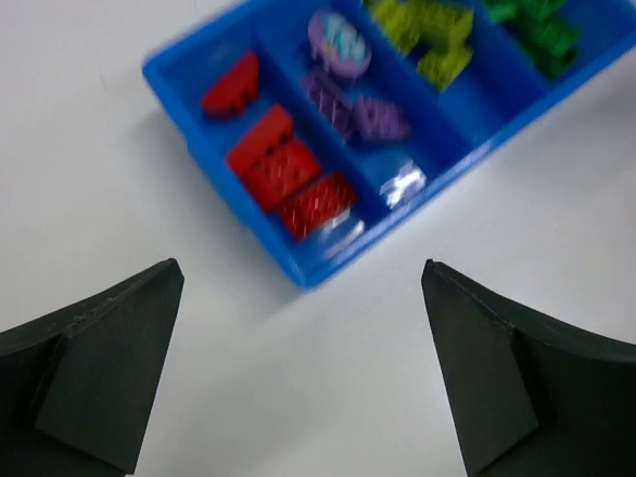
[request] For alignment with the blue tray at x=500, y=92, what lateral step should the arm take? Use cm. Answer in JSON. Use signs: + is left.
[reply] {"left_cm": -17}
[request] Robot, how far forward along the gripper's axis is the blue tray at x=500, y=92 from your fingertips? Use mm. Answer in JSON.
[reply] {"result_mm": 248}
